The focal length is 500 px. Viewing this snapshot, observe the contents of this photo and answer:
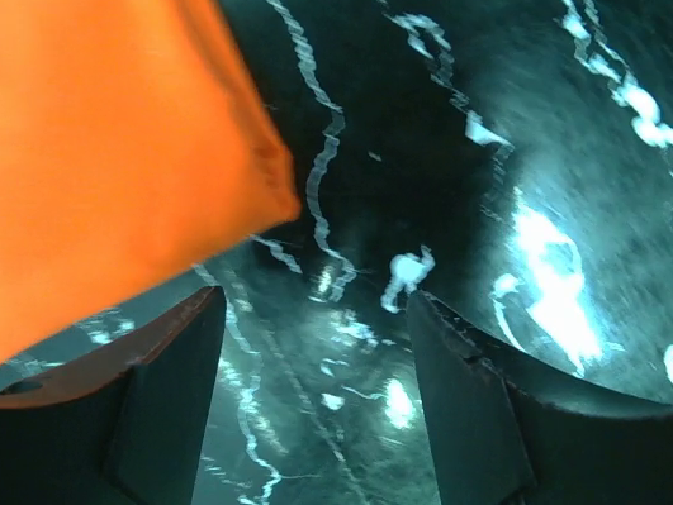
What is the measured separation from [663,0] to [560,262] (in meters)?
0.07

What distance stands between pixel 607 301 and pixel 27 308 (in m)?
0.18

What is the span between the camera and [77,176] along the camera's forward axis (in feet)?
0.45

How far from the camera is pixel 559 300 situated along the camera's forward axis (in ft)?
0.50

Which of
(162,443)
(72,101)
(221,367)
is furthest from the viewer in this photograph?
(221,367)

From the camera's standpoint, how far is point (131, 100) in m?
0.13

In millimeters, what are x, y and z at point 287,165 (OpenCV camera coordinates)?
(-15, -27, 150)

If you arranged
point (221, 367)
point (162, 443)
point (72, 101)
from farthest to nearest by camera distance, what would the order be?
point (221, 367) > point (72, 101) > point (162, 443)

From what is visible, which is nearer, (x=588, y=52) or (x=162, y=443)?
(x=162, y=443)

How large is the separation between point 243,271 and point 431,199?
66 millimetres

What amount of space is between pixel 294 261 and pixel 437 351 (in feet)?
0.20

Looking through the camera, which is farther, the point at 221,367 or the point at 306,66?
the point at 221,367

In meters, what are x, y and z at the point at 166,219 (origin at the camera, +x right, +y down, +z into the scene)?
(-0.048, -0.009, 0.138)

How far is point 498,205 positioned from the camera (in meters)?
0.15

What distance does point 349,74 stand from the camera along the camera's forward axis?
0.14m

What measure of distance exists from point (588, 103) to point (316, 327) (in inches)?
4.17

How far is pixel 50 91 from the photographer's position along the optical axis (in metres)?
0.13

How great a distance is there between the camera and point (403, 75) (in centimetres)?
14.0

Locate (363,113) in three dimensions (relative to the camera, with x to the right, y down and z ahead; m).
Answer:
(0.008, -0.041, 0.145)

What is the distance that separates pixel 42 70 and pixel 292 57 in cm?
6.8

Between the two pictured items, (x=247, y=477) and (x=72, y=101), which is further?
(x=247, y=477)

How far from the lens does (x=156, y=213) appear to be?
0.14 meters

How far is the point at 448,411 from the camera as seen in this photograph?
109 mm
